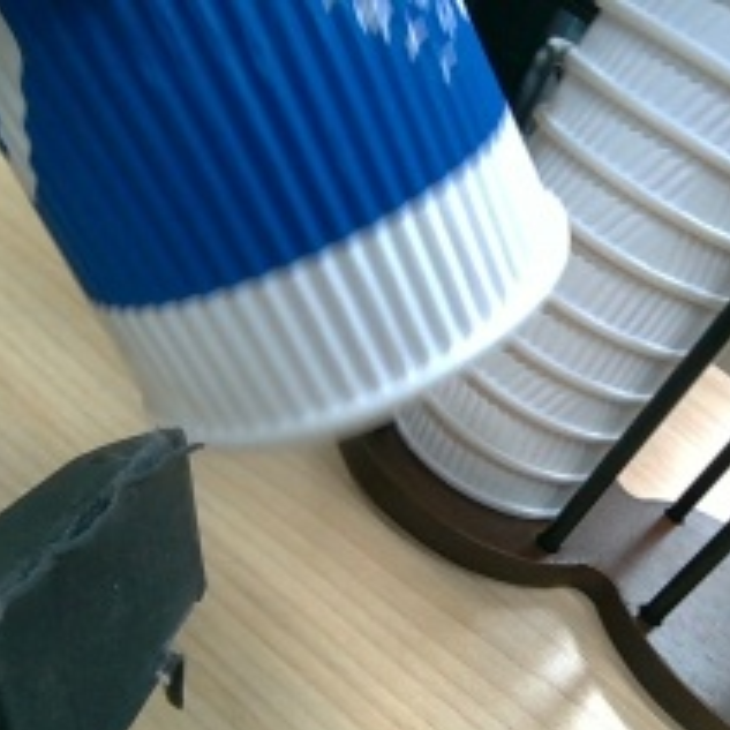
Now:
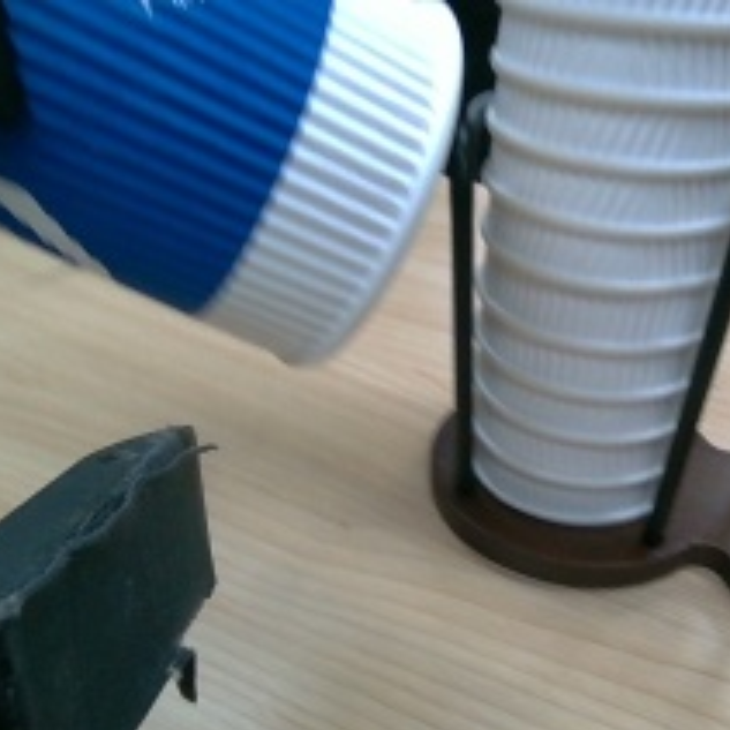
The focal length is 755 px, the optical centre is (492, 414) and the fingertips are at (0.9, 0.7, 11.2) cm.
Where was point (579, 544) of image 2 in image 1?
[476, 522]
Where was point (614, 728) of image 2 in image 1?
[457, 712]
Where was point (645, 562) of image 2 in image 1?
[536, 562]
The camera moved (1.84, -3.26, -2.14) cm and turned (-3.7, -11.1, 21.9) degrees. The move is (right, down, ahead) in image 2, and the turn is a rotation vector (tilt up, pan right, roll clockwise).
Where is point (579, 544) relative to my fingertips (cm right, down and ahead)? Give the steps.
Same point in image 1: (476, 522)
Lens distortion: small
Without the rotation = (476, 522) rotated by (3.7, 11.1, -21.9) degrees = (653, 445)
Shift in y = 445 - 544 = -99 px
Pixels from centre = 445 - 414 = 31 px
Depth = (focal length · move down - pixels from centre · move ahead) / shift = (755 · (-3.26) - 31 · (-2.14)) / (-99) = (-2461.3 - (-66.34)) / (-99) = -2394.96 / (-99) = 24.2 cm
Right of the camera = (x - centre x) · depth / focal length = (579 - 492) · 24.2 / 755 = 2.8 cm
Down from the camera = (y - centre y) · depth / focal length = (544 - 414) · 24.2 / 755 = 4.2 cm
From the fingertips = (right, down, depth) - fingertips = (2.8, 4.2, 24.2) - (0.9, 0.7, 11.2) = (1.9, 3.5, 13.0) cm
Between the fingers? no
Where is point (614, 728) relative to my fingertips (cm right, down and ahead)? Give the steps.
Same point in image 1: (457, 712)
Lens distortion: small
Without the rotation = (457, 712) rotated by (3.7, 11.1, -21.9) degrees = (705, 628)
Shift in y = 628 - 728 = -100 px
Pixels from centre = 628 - 414 = 214 px
Depth = (focal length · move down - pixels from centre · move ahead) / shift = (755 · (-3.26) - 214 · (-2.14)) / (-100) = (-2461.3 - (-457.96)) / (-100) = -2003.34 / (-100) = 20.0 cm
Right of the camera = (x - centre x) · depth / focal length = (614 - 492) · 20.0 / 755 = 3.2 cm
Down from the camera = (y - centre y) · depth / focal length = (728 - 414) · 20.0 / 755 = 8.3 cm
From the fingertips = (right, down, depth) - fingertips = (3.2, 8.3, 20.0) - (0.9, 0.7, 11.2) = (2.3, 7.6, 8.8) cm
Between the fingers? no
